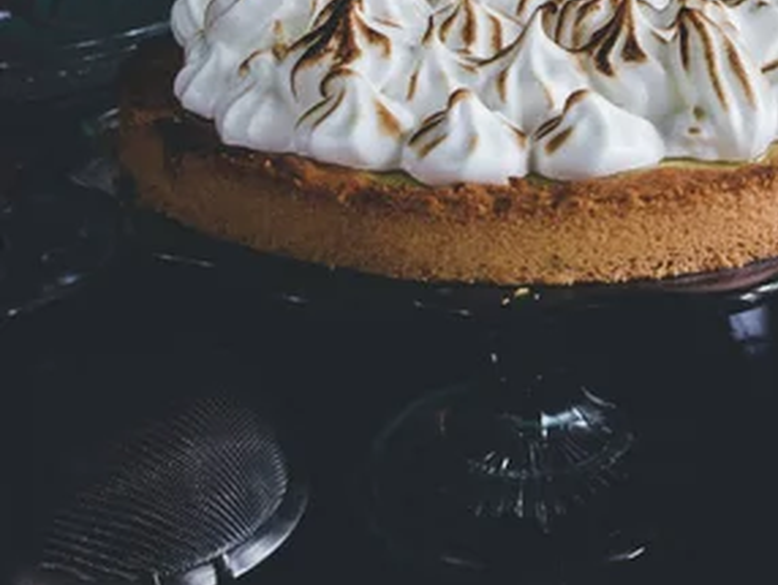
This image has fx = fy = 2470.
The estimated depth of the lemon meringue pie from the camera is 760 millimetres.
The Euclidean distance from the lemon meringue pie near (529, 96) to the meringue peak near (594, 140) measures 34 millimetres.
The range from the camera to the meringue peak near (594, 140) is 734 millimetres.
